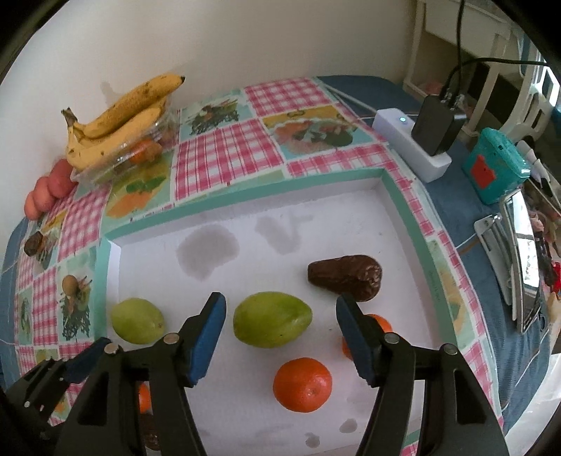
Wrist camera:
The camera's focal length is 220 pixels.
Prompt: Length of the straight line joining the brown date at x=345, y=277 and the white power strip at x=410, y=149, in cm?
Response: Just about 18.7 cm.

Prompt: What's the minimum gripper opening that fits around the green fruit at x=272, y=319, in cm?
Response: Around 5.2 cm across.

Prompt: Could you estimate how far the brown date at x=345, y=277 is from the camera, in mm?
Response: I'd say 140 mm.

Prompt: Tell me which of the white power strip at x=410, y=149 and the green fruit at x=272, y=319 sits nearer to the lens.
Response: The green fruit.

